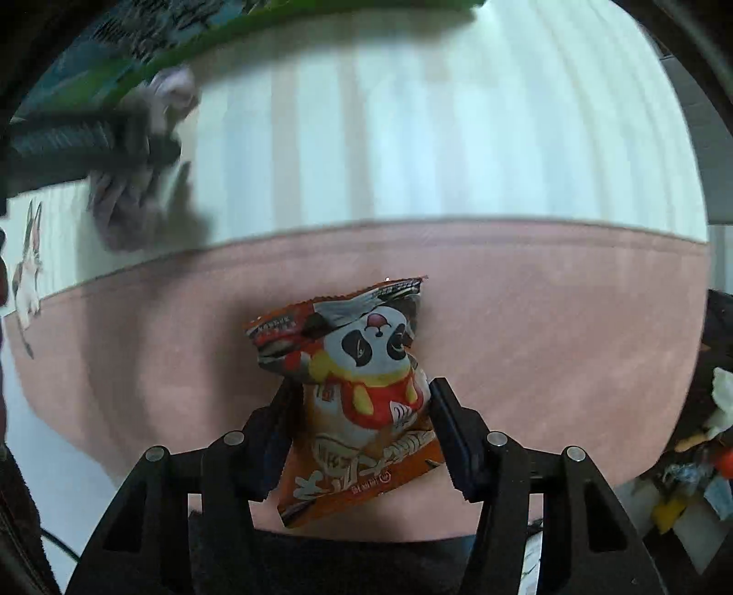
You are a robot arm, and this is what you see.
<question>How far is point [444, 473] from where the picture was taken, in centimeters? Leave out the unit.</question>
<answer>14.8</answer>
<question>farther from camera: point [397, 545] than point [340, 121]?</question>
<answer>yes</answer>
<question>Need the farther of point [310, 513] and point [470, 343] from the camera.</question>
<answer>point [470, 343]</answer>
<question>From this vantage point, how far off is point [325, 74], in centimeters? Leave out the unit.</question>
<answer>10.3</answer>
<question>Is point [312, 90] nearer than 6 centimeters to the camera or not?</question>
<answer>no</answer>
